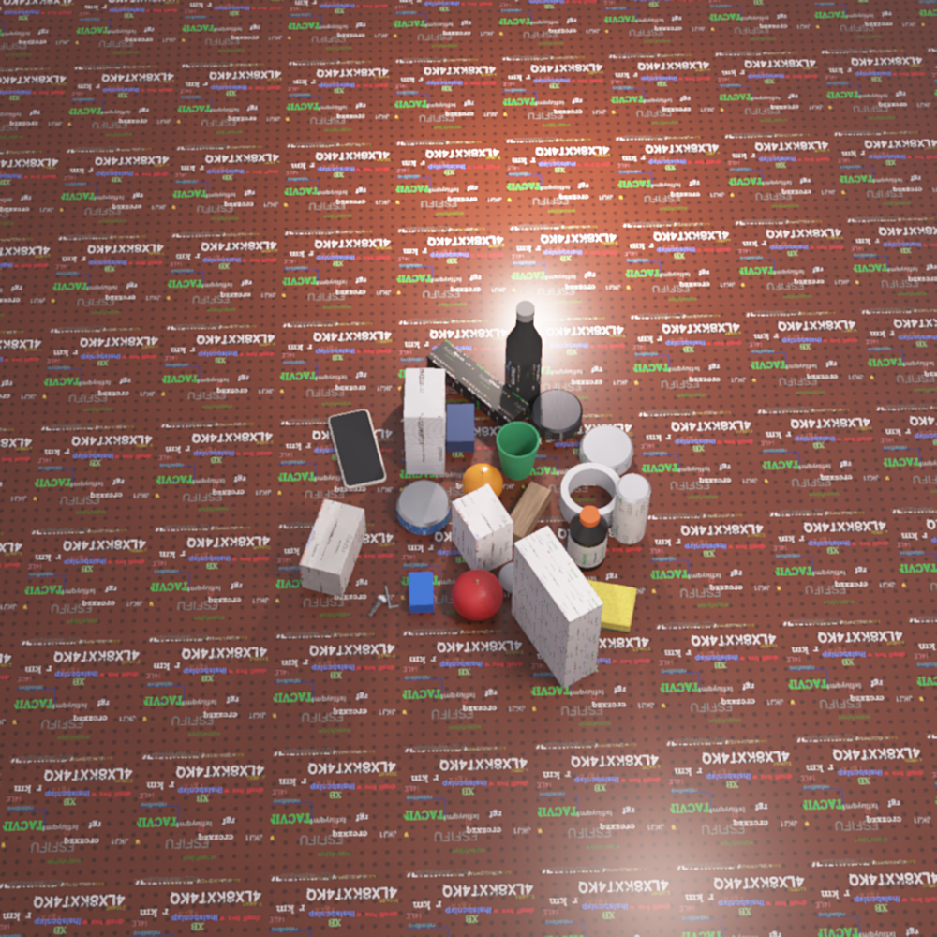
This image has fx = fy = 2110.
**Question:** Is the box @ (556, 606) less than 2.2 m out from the lens?
**Answer:** no

**Question:** Is the cup @ (517, 449) less than 5 m out from the lens?
**Answer:** yes

**Question:** Is the can @ (557, 415) less than 1 m out from the lens?
**Answer:** no

**Question:** Is the surface at (482, 393) less than 2 m out from the lens?
**Answer:** no

